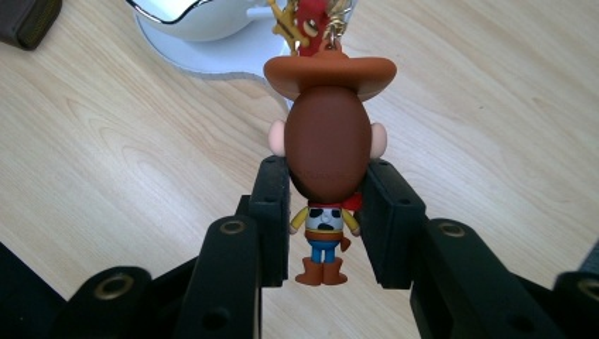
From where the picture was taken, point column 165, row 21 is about 230 millimeters away.
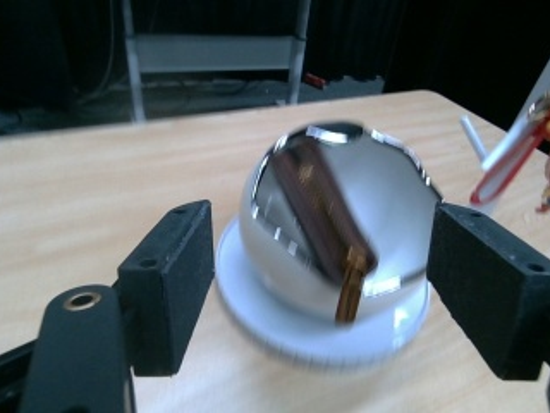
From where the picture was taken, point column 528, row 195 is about 429 millimeters away.
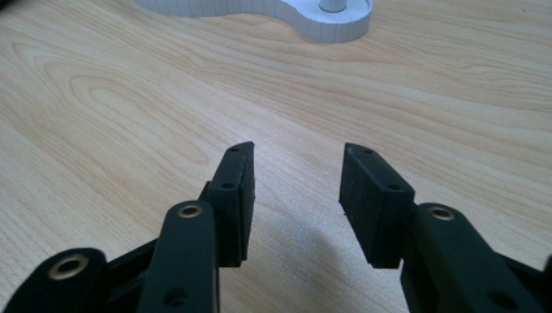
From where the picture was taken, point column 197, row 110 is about 169 millimeters away.
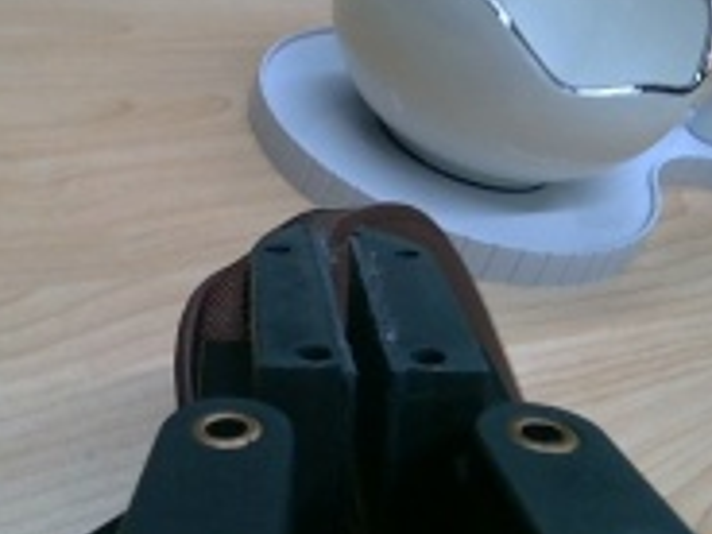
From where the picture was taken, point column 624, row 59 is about 313 millimeters away.
